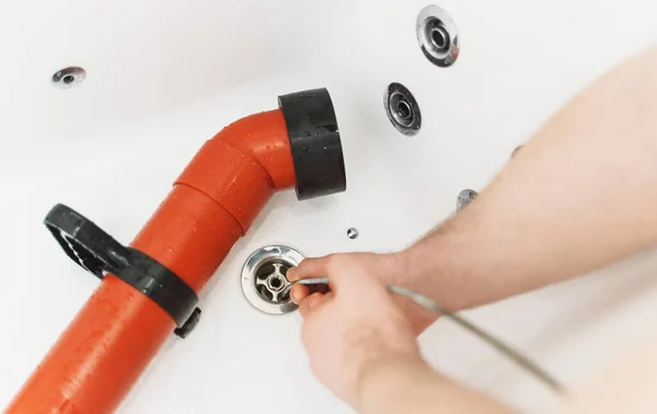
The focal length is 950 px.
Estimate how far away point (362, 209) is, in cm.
100.2
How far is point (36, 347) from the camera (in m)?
0.904
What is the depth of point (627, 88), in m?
0.642
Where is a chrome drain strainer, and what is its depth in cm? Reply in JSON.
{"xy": [269, 278], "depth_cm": 97.2}
